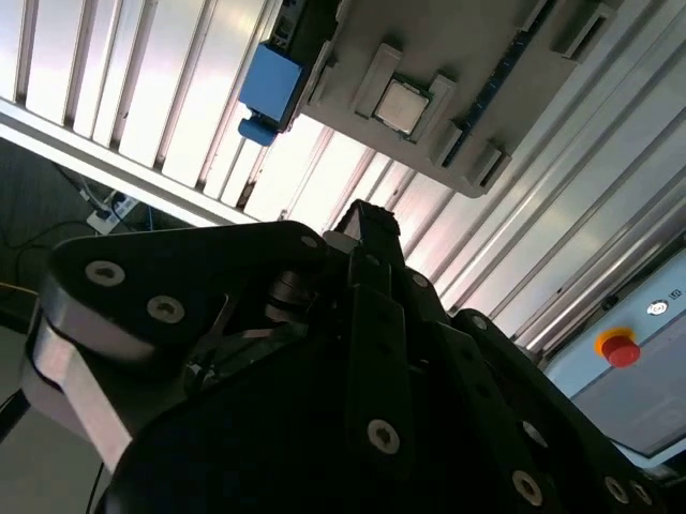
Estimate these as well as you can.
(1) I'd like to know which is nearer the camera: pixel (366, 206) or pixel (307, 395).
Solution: Pixel (307, 395).
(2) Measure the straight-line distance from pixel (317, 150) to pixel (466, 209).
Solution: 0.144m.
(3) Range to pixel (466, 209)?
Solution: 0.386m.
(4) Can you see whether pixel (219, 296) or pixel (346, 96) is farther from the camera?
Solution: Pixel (346, 96).
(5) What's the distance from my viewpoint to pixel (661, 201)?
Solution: 0.372m.
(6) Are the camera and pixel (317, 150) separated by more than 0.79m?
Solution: No.
